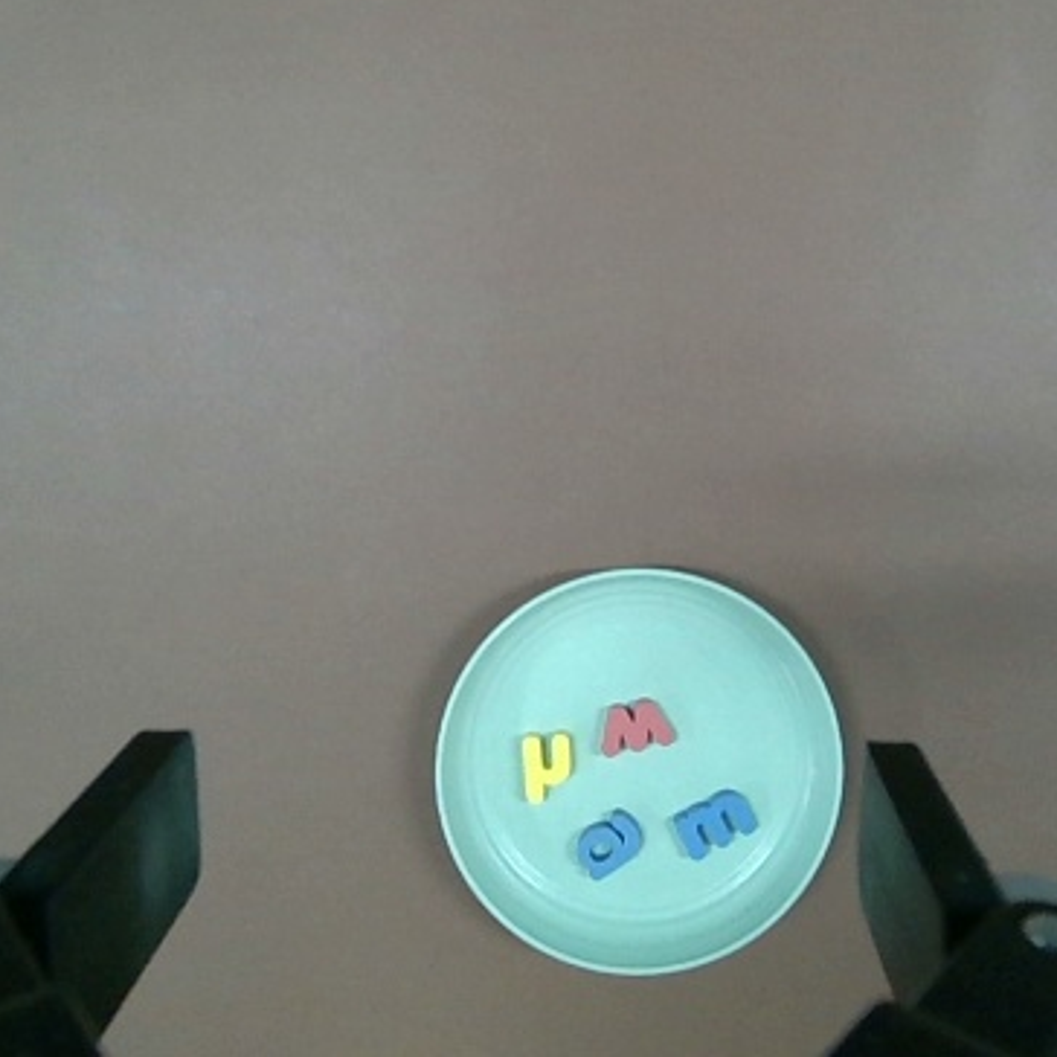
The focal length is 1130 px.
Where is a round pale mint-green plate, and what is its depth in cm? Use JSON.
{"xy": [634, 634], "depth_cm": 57.0}
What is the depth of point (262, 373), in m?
0.569
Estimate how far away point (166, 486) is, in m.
0.567
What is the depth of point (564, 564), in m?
0.574
